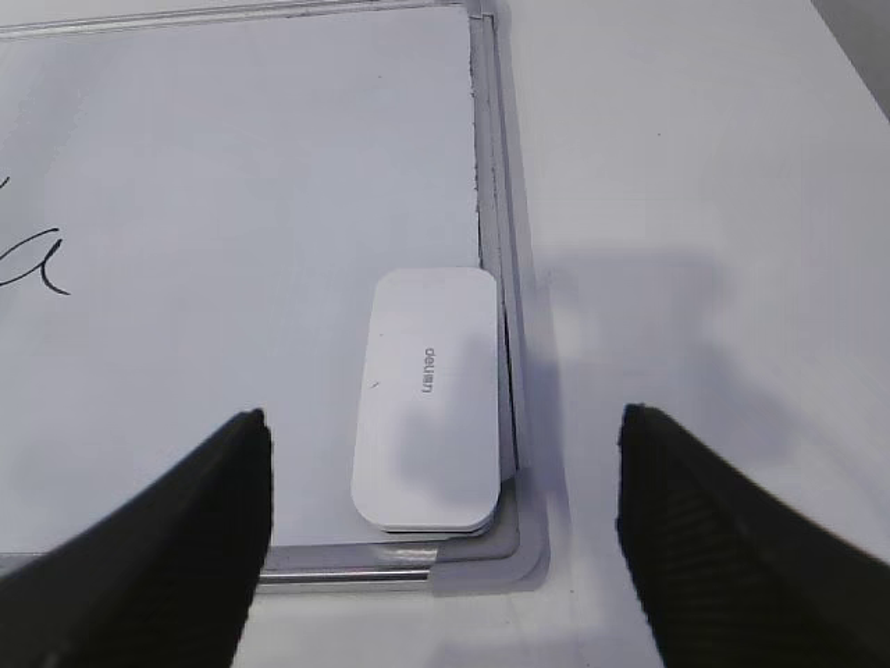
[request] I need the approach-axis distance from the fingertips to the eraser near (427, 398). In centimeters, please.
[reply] 15.6
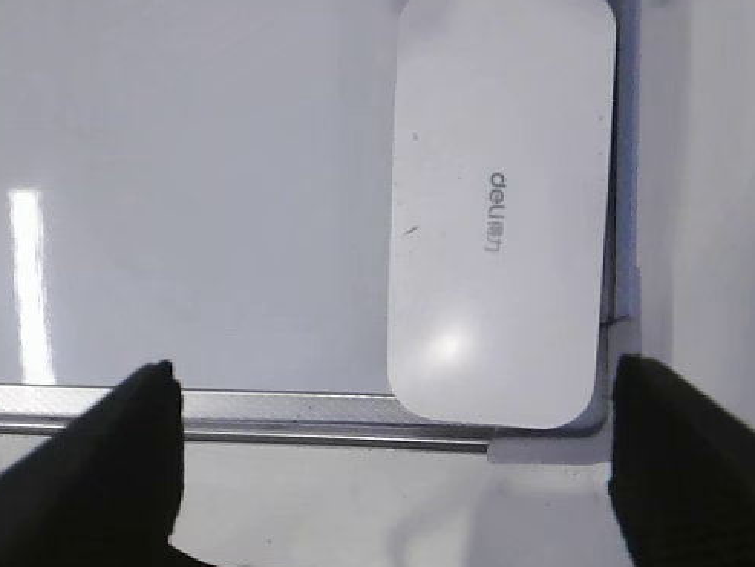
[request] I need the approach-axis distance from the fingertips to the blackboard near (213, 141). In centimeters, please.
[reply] 15.6
